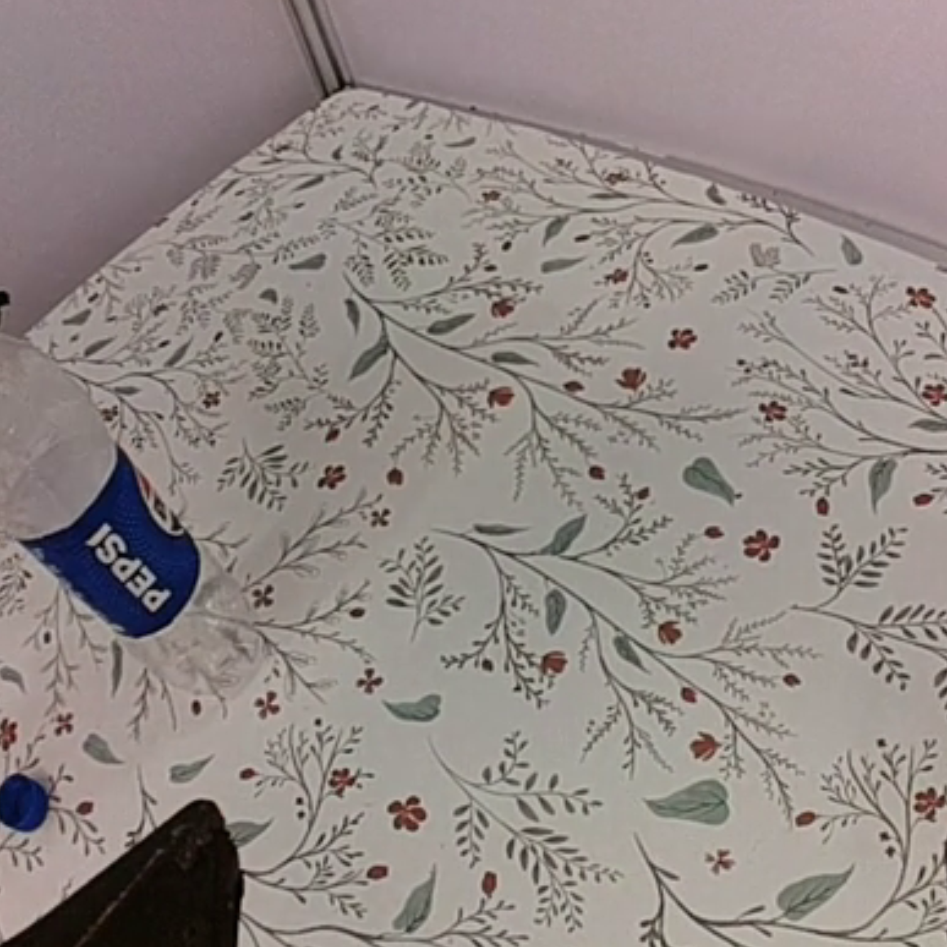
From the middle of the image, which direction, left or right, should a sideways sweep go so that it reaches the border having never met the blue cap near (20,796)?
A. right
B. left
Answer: A. right
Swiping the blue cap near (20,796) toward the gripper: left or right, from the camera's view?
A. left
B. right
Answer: B. right
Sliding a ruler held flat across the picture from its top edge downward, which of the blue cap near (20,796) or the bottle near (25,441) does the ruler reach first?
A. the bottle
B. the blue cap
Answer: A. the bottle
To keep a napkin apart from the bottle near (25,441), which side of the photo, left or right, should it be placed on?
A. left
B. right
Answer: B. right
